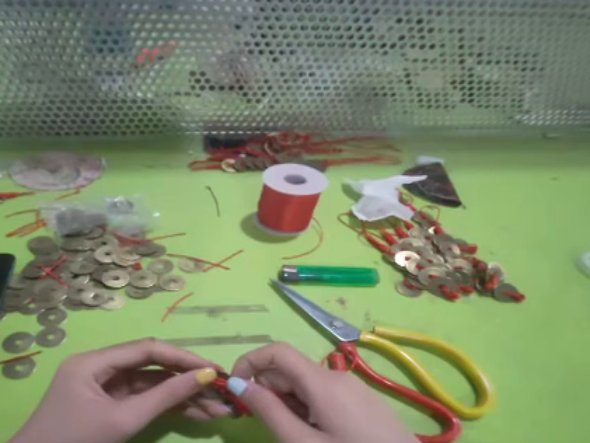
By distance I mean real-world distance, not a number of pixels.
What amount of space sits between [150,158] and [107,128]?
0.36 metres

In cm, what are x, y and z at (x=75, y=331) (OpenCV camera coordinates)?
(-17.0, 11.1, 30.4)

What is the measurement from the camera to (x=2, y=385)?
0.25 m

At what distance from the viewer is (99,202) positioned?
435 millimetres

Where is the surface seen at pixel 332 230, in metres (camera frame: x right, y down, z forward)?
(0.034, 0.015, 0.466)

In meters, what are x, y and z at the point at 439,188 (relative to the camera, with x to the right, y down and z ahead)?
(0.158, -0.044, 0.561)

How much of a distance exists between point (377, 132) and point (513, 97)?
249mm

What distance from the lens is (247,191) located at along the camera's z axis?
1.646 feet

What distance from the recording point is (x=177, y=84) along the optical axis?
30.90 inches

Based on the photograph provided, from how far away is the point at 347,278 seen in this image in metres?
0.40

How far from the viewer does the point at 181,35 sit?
2.430 feet

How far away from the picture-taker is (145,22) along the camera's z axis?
0.71m

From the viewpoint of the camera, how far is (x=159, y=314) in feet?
1.09

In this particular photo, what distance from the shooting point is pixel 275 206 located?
1.457 ft
